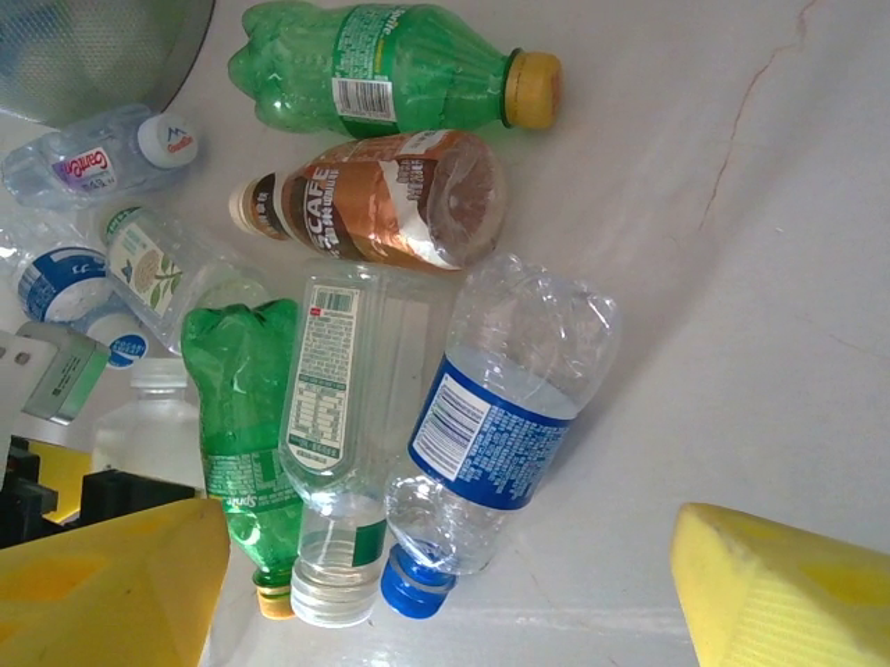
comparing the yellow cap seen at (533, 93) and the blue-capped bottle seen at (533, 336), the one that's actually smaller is the yellow cap.
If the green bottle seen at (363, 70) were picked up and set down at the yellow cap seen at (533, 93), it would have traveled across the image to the right.
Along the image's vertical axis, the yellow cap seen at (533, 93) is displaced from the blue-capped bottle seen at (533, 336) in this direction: up.
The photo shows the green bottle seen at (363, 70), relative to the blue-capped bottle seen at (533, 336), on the left.
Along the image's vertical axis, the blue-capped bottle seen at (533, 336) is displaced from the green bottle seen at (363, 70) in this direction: down.
